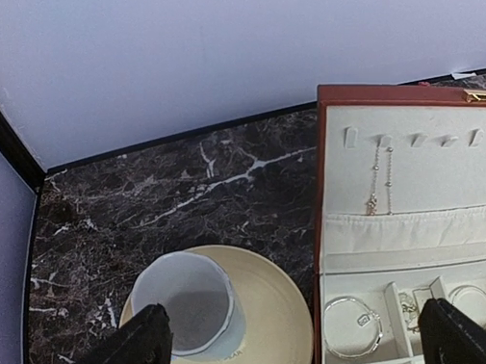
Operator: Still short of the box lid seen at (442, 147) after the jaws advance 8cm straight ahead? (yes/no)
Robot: yes
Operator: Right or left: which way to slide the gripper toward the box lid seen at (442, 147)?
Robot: right
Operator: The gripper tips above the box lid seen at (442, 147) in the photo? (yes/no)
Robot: no
